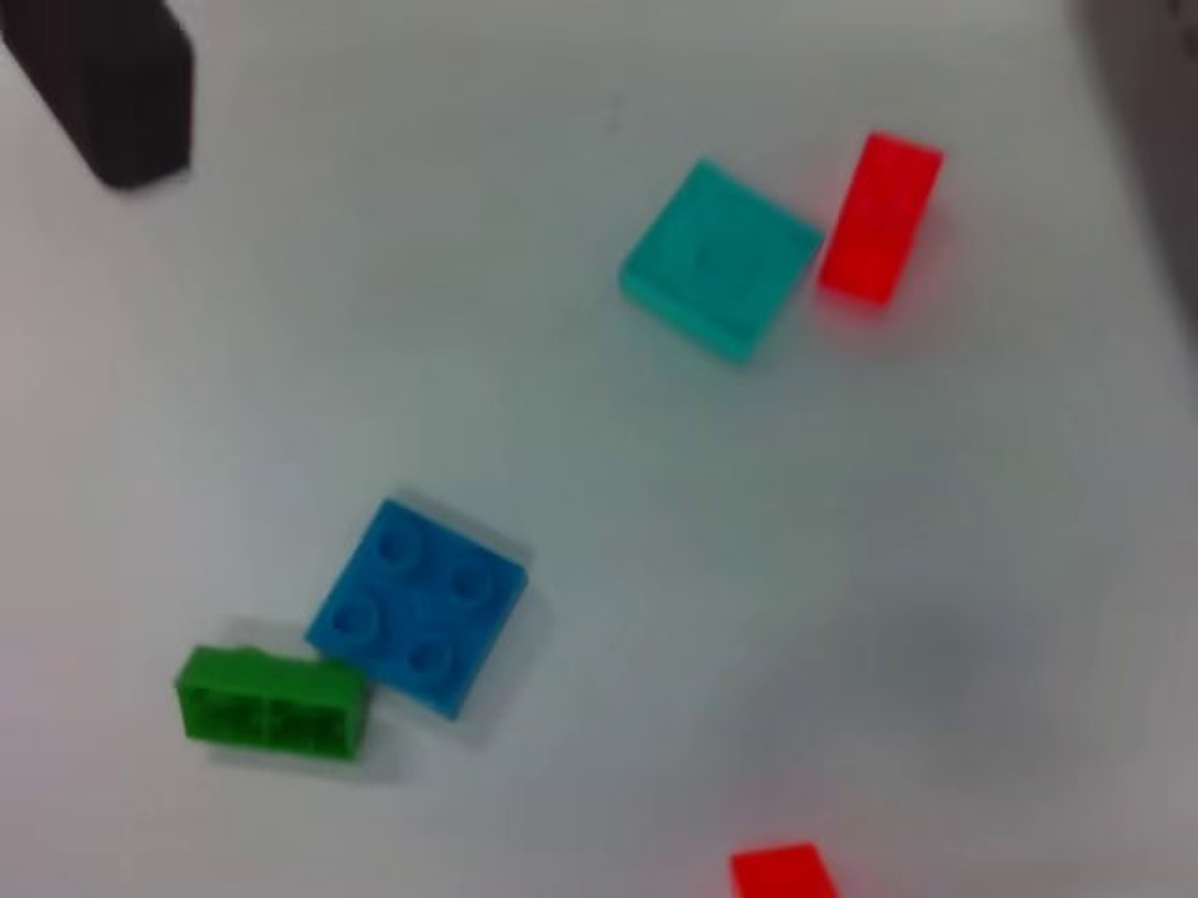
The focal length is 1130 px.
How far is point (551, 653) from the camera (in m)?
0.215
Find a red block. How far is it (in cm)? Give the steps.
Location: (895, 169)
Endpoints: (852, 295), (907, 142)
Size in the image = sqrt((907 - 852)^2 + (295 - 142)^2) = 163 px
Actual size ≈ 3.1 cm
Depth = focal length * actual size / size in the image = 1130 * 3.1 / 163 = 21.5 cm
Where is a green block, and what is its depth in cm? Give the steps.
Location: (244, 696)
Endpoints: (177, 687), (364, 714)
Size in the image = sqrt((364 - 177)^2 + (714 - 687)^2) = 189 px
Actual size ≈ 3.2 cm
Depth = focal length * actual size / size in the image = 1130 * 3.2 / 189 = 19.1 cm
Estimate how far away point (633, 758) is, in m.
0.209
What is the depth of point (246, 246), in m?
0.242
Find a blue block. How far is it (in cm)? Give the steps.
Location: (422, 599)
Endpoints: (378, 680), (456, 533)
Size in the image = sqrt((456 - 378)^2 + (680 - 533)^2) = 166 px
Actual size ≈ 3.0 cm
Depth = focal length * actual size / size in the image = 1130 * 3.0 / 166 = 20.4 cm
